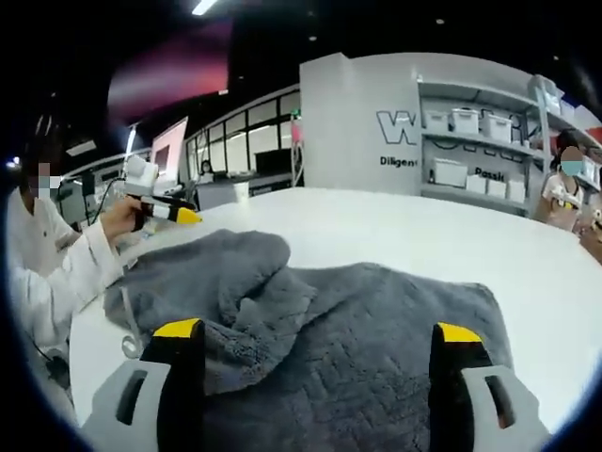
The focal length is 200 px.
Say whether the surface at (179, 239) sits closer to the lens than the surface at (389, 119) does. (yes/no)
Yes.

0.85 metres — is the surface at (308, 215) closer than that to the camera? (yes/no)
Yes.

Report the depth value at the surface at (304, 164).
2.79 metres.

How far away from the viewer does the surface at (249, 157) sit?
4.36 metres.

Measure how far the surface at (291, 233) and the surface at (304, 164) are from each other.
2.55 metres.

